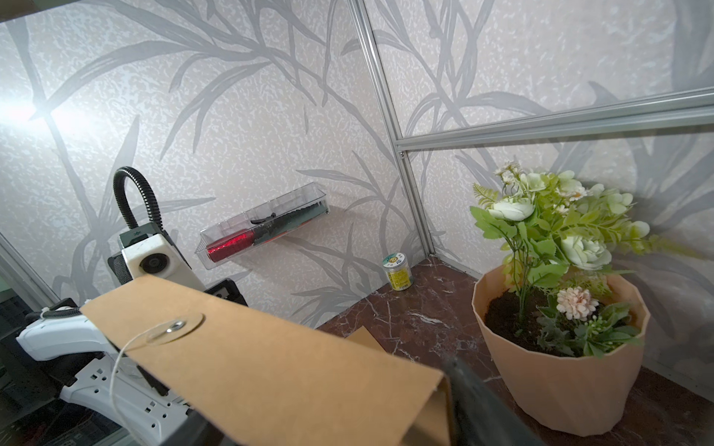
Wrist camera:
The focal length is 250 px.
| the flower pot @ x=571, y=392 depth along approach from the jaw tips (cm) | 14 |
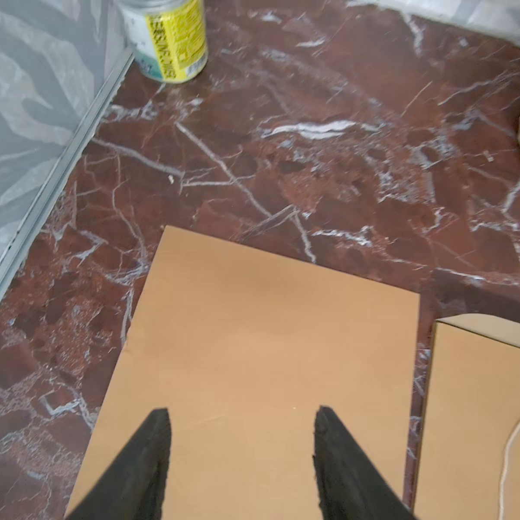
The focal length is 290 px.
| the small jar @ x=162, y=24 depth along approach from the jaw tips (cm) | 26 |
